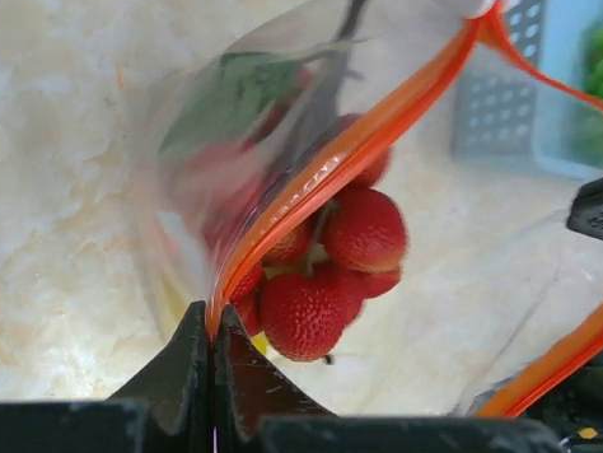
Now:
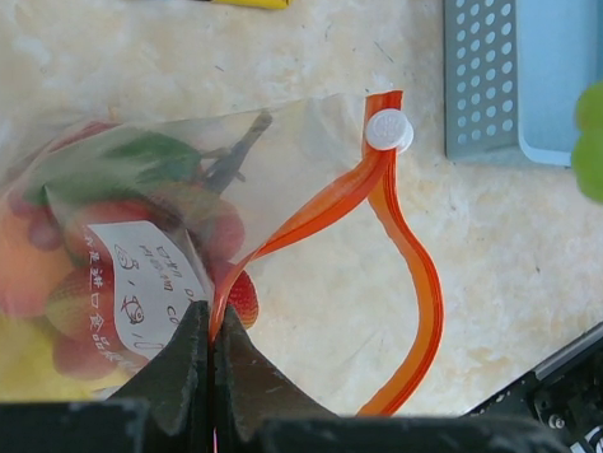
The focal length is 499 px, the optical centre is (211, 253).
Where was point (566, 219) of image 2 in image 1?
[560, 232]
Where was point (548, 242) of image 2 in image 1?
[541, 253]
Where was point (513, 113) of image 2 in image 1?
[529, 118]
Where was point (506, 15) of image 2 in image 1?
[534, 17]
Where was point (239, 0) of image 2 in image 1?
out of view
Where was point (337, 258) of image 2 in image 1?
hidden
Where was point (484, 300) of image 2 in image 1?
[473, 305]
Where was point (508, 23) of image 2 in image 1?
[534, 25]
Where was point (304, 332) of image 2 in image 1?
hidden
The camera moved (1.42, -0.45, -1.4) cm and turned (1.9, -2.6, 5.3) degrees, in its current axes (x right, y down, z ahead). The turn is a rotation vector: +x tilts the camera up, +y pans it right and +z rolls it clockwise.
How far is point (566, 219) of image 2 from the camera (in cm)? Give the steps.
In image 1: (560, 232)
Lens distortion: small
Corrected for the turn = (560, 232) rotated by (-1.9, 2.6, -5.3) degrees = (591, 214)
Parallax in x = 591 - 566 = 25 px
Pixels from centre = 591 - 211 = 380 px
Depth = (focal length · move right - pixels from centre · move ahead) / parallax = (499 · 1.42 - 380 · (-1.4)) / 25 = (708.58 - (-532)) / 25 = 1240.58 / 25 = 49.6 cm
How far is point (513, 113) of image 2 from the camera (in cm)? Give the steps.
In image 1: (529, 118)
Lens distortion: small
Corrected for the turn = (529, 118) rotated by (-1.9, 2.6, -5.3) degrees = (545, 102)
Parallax in x = 545 - 513 = 32 px
Pixels from centre = 545 - 211 = 334 px
Depth = (focal length · move right - pixels from centre · move ahead) / parallax = (499 · 1.42 - 334 · (-1.4)) / 32 = (708.58 - (-467.6)) / 32 = 1176.18 / 32 = 36.8 cm
